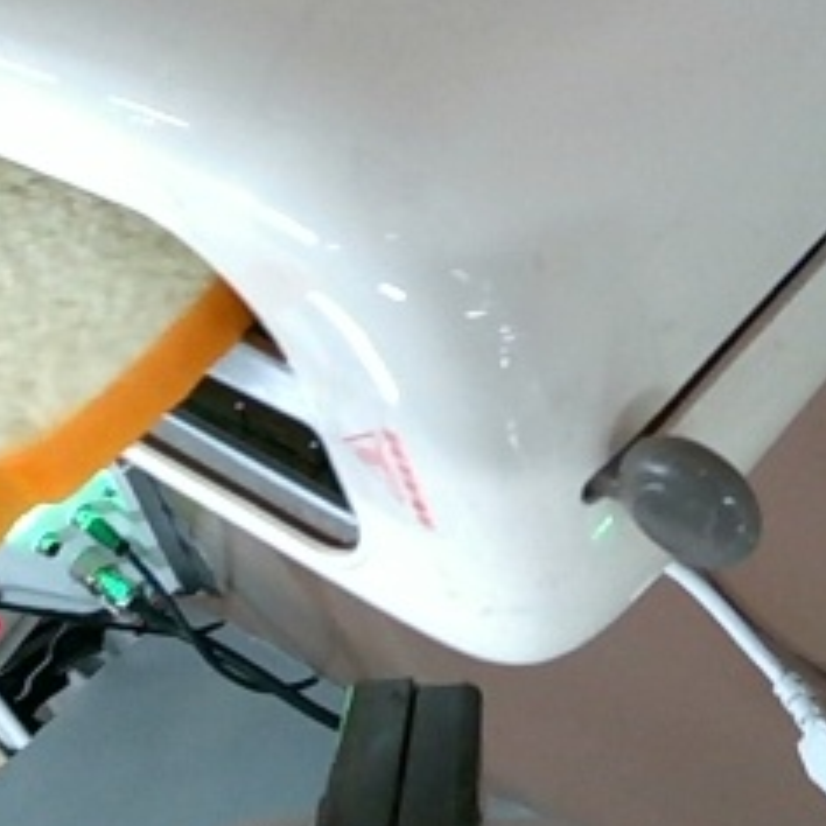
Operator: Looking from the camera, where would a wedge on the toaster stop it from drifting sideways into the button located at 694,498, left or right?
(A) right (B) left
Robot: (A)
Operator: Working leftmost-first in the camera view, which should be grasped before the other, the toaster or the button located at 694,498?
(A) the toaster (B) the button
Robot: (A)
Operator: Turn the image upside down: which of the toaster or the button located at 694,498 would now appear higher?
(A) the button (B) the toaster
Robot: (A)
